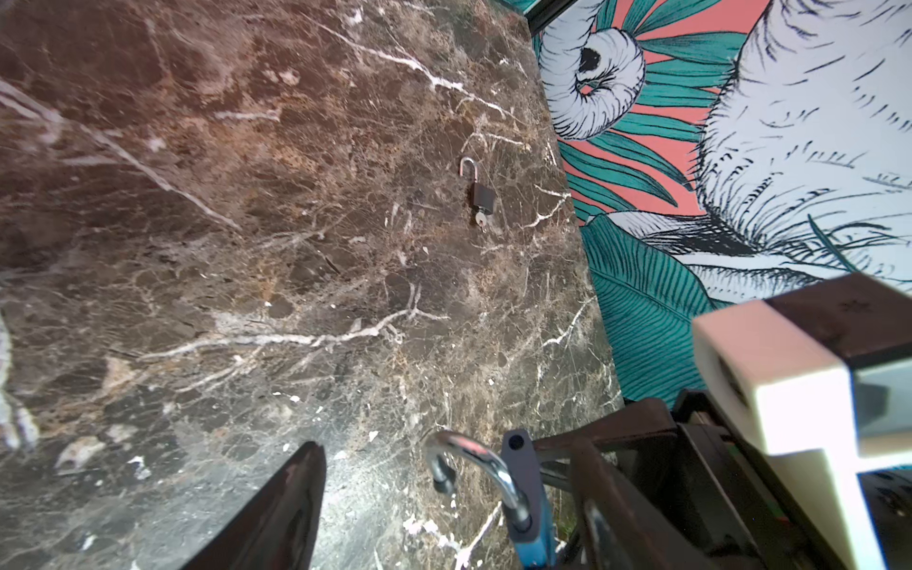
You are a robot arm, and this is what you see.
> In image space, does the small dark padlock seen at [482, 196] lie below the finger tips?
no
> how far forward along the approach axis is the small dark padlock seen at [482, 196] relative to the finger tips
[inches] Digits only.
12.7
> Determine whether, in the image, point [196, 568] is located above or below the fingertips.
below
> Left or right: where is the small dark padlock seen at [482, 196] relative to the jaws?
right
